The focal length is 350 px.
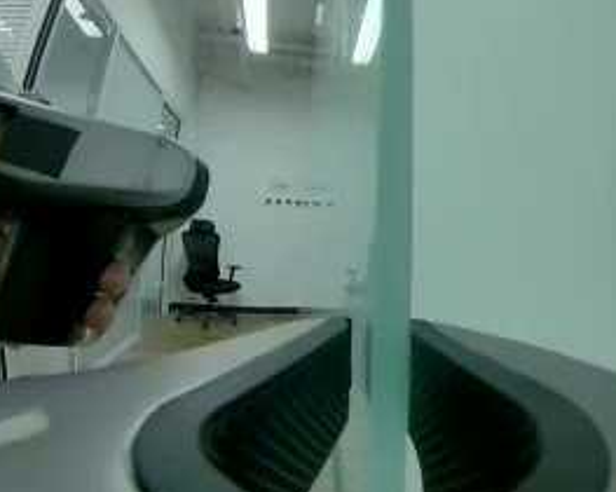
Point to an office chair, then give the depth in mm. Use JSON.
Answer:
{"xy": [207, 268], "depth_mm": 3430}

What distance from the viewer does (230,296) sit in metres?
3.723

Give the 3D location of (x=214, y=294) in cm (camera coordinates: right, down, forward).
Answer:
(-86.9, 45.4, 341.6)

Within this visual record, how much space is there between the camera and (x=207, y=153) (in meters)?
3.659

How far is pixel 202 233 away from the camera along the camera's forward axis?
11.235 feet

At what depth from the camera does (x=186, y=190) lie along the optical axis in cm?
11.5

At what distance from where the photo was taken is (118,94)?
1987mm

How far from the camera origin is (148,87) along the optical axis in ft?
7.904

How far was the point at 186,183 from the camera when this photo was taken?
114 millimetres

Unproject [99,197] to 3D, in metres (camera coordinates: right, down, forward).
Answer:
(-0.064, -0.012, 0.105)

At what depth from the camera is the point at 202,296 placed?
3523mm

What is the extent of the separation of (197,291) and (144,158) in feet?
11.410
